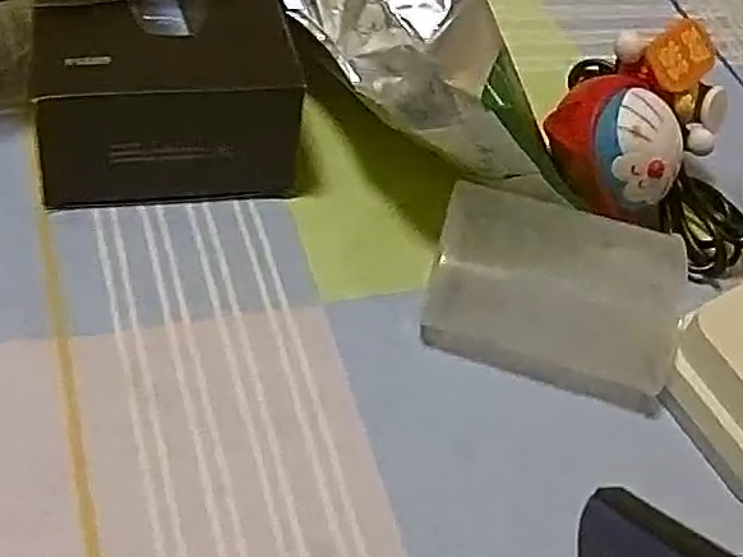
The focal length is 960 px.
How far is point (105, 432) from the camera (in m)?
0.242
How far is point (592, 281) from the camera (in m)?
0.256
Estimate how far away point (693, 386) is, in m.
0.252
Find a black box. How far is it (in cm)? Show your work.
Position in the image: (156, 97)
Endpoints: (32, 54), (290, 40)
Size in the image = sqrt((290 - 32)**2 + (54 - 40)**2) = 258 px
Physical size ~ 7.7 cm
Depth = focal length * physical size / size in the image = 960 * 7.7 / 258 = 28.7 cm
